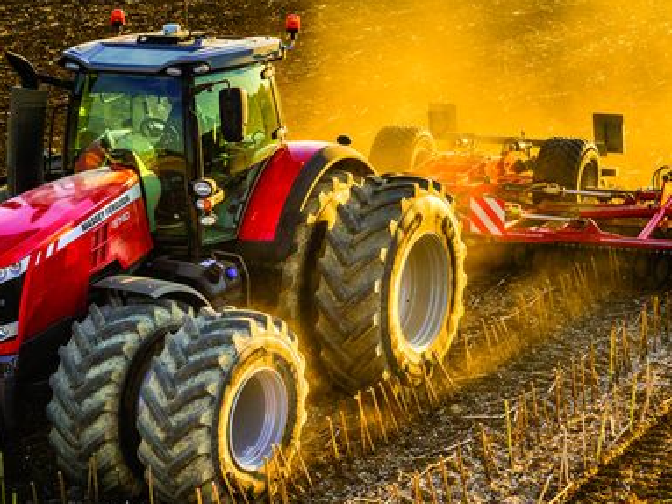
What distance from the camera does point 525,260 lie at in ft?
38.7

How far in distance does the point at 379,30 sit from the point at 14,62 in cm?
1519

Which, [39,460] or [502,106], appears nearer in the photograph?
[39,460]

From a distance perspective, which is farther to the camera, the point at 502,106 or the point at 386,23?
the point at 386,23

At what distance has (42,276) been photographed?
7.45 metres

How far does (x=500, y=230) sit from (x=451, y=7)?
14.5 metres

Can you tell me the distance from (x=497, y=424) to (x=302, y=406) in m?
1.51

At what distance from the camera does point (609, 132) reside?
1332cm

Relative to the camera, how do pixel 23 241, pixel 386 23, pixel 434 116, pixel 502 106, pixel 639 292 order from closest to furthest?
pixel 23 241, pixel 639 292, pixel 434 116, pixel 502 106, pixel 386 23

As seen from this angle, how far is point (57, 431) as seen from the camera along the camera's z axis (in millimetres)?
7238

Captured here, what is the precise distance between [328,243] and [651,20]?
16792 mm

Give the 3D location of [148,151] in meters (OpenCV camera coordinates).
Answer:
(-1.13, -0.60, 8.39)

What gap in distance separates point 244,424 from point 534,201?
5422 millimetres

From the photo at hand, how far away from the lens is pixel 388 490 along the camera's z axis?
783cm

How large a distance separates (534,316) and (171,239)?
3.37m

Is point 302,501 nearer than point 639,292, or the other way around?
point 302,501

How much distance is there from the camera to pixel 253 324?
290 inches

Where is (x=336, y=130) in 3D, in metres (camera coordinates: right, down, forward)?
(0.00, -1.43, 16.55)

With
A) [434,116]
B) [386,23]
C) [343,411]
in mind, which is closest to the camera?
[343,411]

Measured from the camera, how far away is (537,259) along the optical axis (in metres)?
11.8

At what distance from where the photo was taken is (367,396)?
29.8 feet

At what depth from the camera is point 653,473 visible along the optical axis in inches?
317

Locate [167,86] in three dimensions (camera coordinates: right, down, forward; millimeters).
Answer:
(-1006, -985, 8349)
